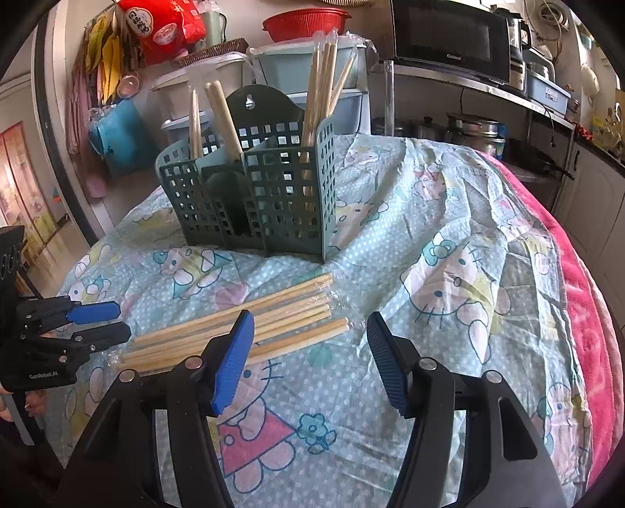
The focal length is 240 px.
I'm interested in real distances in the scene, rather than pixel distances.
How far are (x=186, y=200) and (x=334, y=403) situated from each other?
9.08 inches

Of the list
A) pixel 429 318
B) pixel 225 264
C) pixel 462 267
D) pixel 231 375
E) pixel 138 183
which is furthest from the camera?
pixel 138 183

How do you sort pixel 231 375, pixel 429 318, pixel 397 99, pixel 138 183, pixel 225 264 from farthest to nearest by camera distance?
pixel 138 183, pixel 397 99, pixel 225 264, pixel 429 318, pixel 231 375

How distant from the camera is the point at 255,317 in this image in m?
0.180

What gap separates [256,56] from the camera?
1.663 ft

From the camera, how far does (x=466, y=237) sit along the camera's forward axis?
219mm

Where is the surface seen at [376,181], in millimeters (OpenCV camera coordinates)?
(99, -113, 339)

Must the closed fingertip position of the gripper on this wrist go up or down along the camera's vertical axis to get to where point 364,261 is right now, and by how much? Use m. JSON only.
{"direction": "up", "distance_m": 0.032}

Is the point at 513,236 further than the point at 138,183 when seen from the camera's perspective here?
No

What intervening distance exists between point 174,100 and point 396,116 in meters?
0.927

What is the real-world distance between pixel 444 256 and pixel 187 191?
10.29 inches

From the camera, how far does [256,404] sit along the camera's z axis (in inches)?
5.11

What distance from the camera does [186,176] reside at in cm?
20.3

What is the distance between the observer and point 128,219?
0.359 m

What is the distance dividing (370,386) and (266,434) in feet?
0.234

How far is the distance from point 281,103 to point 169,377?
23.9cm

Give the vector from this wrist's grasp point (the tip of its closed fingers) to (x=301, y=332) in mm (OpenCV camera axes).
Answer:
(-8, 18, 40)

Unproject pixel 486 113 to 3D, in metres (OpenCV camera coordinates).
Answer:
(0.947, -0.773, 0.851)

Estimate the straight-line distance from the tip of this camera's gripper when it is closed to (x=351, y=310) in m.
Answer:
0.058

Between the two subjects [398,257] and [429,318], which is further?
[398,257]

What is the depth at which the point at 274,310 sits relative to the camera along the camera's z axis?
0.184 m

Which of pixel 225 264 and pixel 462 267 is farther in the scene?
pixel 225 264

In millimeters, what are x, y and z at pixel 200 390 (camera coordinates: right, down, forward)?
(-36, 43, 63)

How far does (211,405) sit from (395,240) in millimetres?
221

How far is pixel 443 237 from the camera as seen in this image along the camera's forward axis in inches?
8.69

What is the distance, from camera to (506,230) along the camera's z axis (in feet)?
0.710

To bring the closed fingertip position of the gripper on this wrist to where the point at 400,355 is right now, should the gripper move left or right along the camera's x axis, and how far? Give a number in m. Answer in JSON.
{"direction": "right", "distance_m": 0.032}
